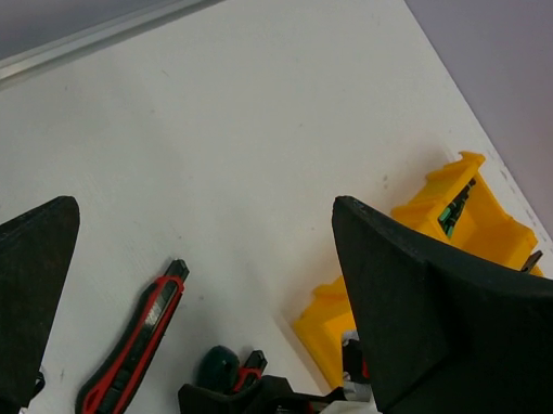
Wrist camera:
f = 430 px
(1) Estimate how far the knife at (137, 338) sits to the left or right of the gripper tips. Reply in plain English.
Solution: The sideways correction needed to align the end effector with the knife at (137, 338) is 0.066 metres left.
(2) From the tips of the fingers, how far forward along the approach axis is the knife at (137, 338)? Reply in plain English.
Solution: The forward offset of the knife at (137, 338) from the gripper's fingertips along the gripper's axis is 0.028 metres.
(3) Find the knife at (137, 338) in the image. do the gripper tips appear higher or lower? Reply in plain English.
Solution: In the image, the gripper tips appear higher than the knife at (137, 338).
